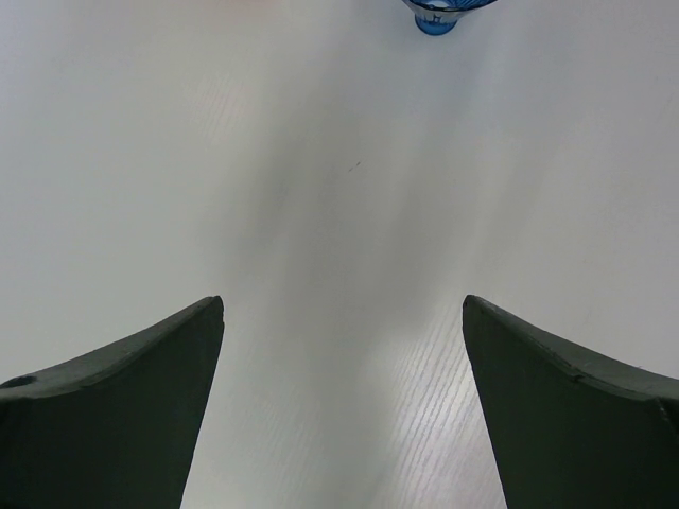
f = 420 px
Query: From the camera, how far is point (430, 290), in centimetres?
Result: About 29.0 centimetres.
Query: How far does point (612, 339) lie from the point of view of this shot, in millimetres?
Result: About 276 millimetres.
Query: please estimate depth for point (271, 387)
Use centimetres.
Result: About 29.8 centimetres.
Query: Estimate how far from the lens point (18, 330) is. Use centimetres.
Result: About 32.1 centimetres.
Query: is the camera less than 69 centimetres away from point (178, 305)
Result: Yes.
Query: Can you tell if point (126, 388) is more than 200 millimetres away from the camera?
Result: No.
